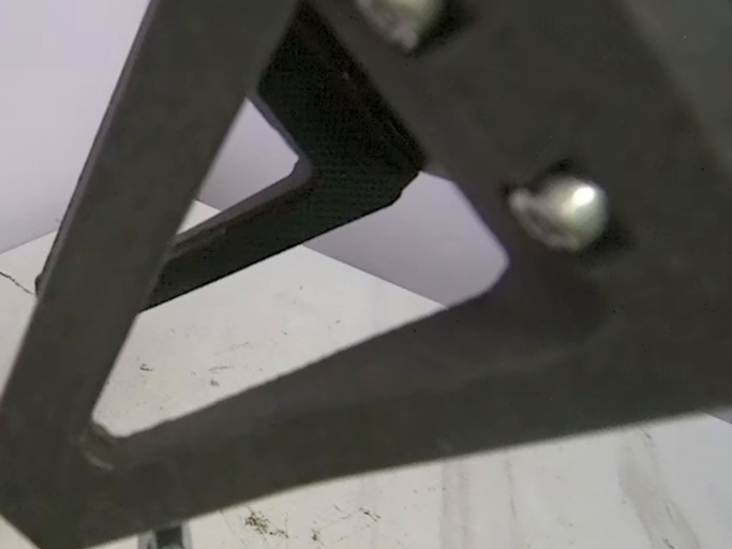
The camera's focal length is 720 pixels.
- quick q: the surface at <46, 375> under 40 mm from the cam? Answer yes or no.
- no
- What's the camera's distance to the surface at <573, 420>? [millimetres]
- 78 mm
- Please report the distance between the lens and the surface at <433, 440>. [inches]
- 3.1 in
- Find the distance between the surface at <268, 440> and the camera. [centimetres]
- 7.9 cm
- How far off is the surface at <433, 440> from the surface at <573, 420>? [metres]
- 0.012 m
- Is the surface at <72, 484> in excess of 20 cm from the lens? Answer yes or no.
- no
